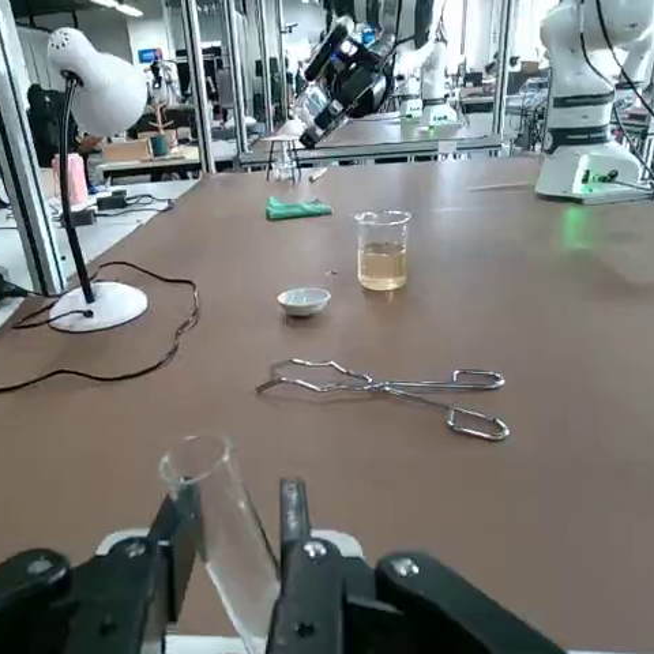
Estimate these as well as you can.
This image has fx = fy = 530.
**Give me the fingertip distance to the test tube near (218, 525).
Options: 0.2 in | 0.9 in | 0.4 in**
0.9 in

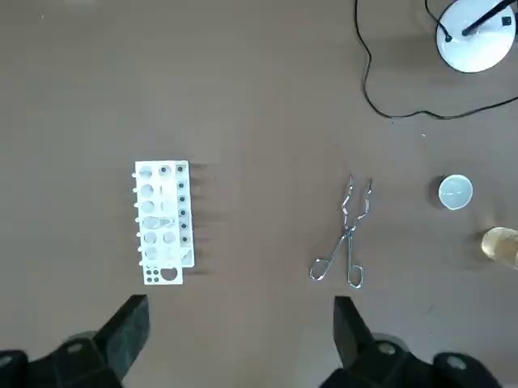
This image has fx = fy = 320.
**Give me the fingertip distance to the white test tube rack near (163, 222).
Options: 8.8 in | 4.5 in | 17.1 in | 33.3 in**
17.1 in

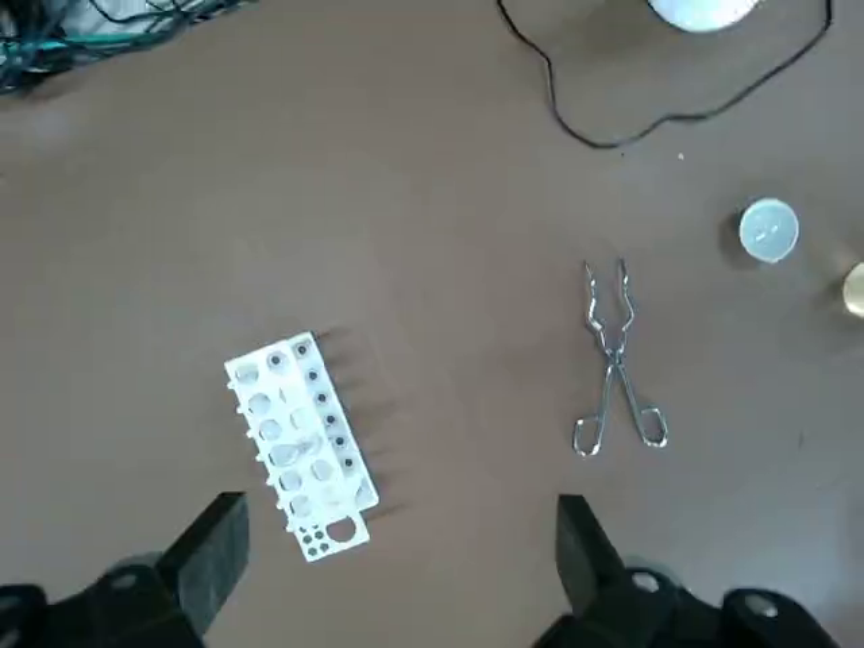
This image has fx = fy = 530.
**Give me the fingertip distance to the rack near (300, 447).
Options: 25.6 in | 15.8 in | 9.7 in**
15.8 in

